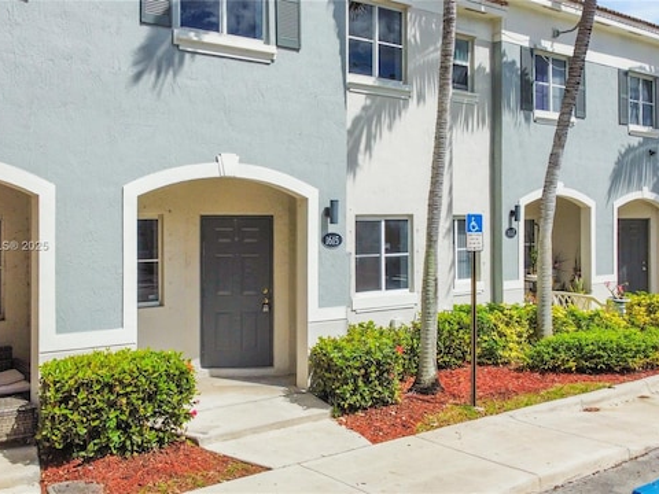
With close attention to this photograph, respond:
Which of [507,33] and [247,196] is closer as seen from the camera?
[247,196]

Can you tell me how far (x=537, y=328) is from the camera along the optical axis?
518 inches

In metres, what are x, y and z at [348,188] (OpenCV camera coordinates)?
(0.32, -1.00, 12.06)

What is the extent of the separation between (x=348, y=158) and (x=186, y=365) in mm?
5102

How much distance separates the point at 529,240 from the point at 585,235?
1.34m

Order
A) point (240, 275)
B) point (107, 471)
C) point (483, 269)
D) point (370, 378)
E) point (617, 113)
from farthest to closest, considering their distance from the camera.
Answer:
point (617, 113)
point (483, 269)
point (240, 275)
point (370, 378)
point (107, 471)

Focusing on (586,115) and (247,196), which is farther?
(586,115)

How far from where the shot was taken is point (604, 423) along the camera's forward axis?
9.67 metres

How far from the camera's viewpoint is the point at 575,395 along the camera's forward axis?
422 inches

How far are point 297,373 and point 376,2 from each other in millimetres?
6573

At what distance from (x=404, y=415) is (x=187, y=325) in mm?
3786

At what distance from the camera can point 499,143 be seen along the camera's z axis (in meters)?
14.5

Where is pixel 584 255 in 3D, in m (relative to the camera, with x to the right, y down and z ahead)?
(6.01, 0.21, 16.69)

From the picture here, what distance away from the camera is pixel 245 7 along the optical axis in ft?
32.5

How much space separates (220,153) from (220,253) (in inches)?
88.6

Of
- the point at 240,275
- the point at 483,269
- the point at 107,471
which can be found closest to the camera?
the point at 107,471

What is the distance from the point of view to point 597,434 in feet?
29.9

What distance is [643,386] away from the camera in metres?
11.5

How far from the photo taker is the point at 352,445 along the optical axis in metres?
8.56

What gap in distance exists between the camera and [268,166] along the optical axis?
1008 centimetres

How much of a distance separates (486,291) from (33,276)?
9186mm

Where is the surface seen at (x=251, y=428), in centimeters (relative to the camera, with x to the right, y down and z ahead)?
(-98, 230, 884)
